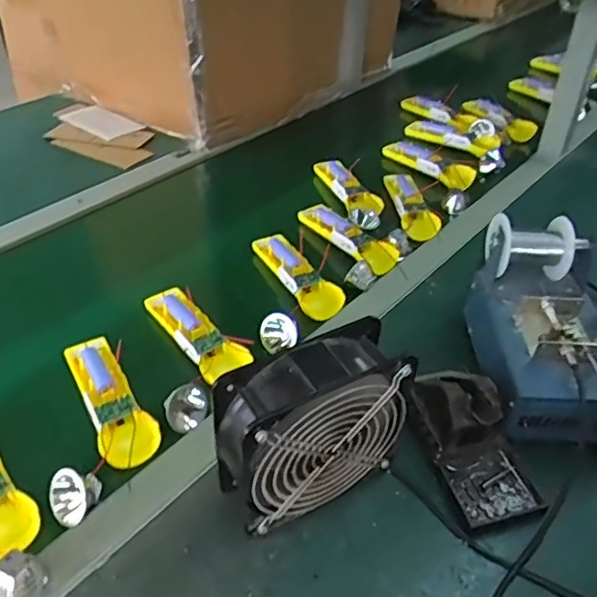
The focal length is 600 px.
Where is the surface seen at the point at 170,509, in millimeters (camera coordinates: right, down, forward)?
(-105, 172, 488)

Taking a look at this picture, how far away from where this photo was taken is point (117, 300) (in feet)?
3.503

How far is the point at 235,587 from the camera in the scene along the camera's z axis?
0.450 m

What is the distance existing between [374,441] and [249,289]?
1.813 ft

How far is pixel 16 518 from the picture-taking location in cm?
46.9

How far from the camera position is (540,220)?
0.557m

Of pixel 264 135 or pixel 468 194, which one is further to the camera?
pixel 264 135

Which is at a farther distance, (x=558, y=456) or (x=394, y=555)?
(x=558, y=456)

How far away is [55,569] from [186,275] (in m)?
0.623

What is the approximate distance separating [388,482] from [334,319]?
20.6 cm

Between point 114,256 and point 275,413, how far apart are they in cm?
73.3

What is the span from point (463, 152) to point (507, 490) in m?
0.506

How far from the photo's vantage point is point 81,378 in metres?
0.571

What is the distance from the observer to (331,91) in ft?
3.066

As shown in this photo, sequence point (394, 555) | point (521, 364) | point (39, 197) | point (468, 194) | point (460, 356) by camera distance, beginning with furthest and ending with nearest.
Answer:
point (39, 197)
point (468, 194)
point (460, 356)
point (521, 364)
point (394, 555)

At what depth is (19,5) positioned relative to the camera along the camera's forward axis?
126.0 cm

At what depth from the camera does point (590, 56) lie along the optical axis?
21.68 inches

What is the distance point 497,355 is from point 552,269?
10.7 centimetres

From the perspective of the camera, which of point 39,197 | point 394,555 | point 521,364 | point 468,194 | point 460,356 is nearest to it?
point 394,555

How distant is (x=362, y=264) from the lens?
67.6 cm

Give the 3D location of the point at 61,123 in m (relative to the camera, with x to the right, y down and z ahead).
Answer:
(-0.364, -0.268, 0.916)

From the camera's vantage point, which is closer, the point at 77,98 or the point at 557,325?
the point at 557,325

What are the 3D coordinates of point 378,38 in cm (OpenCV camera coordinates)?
(12.0, -38.9, 89.3)
